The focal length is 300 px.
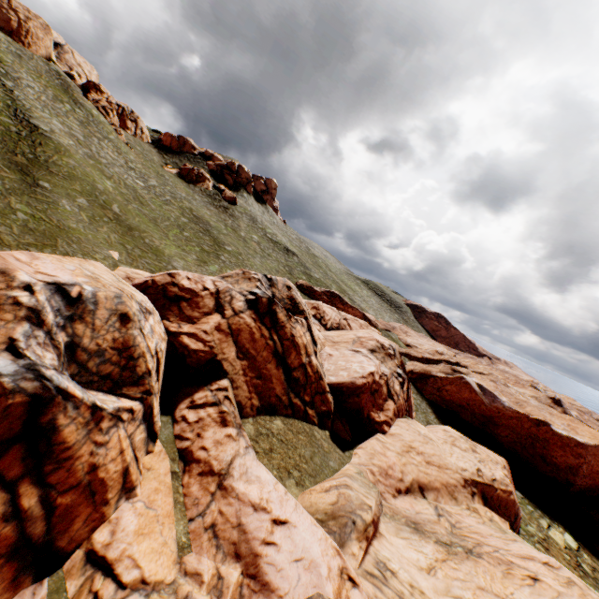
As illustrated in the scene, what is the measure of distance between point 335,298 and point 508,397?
101 feet

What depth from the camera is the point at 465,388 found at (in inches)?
1591

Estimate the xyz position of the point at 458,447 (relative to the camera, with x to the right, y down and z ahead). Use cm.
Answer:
(1516, 1418, 2862)

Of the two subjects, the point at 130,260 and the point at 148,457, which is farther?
the point at 130,260

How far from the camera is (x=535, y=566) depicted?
15961 mm

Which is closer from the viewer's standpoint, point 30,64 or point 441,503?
point 441,503

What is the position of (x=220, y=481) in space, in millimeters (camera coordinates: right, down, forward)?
(-3676, 8462, 13922)

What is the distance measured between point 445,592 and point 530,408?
41089mm

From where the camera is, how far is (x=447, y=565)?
51.5 ft

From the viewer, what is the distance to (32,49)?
44.6 meters

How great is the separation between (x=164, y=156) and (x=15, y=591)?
224ft

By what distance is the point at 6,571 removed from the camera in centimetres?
802

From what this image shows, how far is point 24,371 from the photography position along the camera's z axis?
8352mm

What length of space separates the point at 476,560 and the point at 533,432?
1252 inches

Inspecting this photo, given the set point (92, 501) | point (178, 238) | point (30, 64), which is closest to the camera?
point (92, 501)

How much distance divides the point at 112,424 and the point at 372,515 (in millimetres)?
13300

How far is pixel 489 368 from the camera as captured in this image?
6725 centimetres

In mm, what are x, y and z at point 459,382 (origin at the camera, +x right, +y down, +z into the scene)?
(21679, 11253, 40688)

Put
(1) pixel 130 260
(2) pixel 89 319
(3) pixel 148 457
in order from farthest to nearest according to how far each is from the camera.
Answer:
(1) pixel 130 260 > (3) pixel 148 457 > (2) pixel 89 319

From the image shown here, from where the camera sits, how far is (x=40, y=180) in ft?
82.6

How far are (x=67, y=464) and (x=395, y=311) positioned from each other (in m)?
76.2

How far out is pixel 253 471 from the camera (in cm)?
1532

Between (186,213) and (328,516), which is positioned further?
(186,213)
